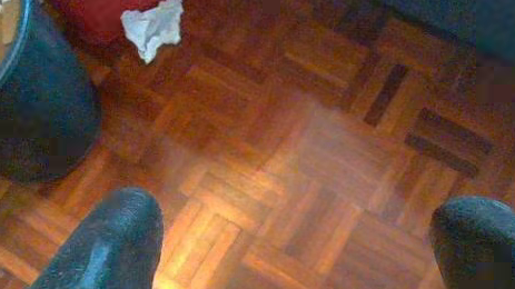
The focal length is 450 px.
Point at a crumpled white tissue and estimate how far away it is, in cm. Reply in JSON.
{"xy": [154, 27], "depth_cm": 76.1}
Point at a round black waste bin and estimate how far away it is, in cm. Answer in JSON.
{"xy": [7, 90], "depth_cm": 46.7}
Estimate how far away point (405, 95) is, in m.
0.74
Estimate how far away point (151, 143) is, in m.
0.74
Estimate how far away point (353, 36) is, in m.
0.77
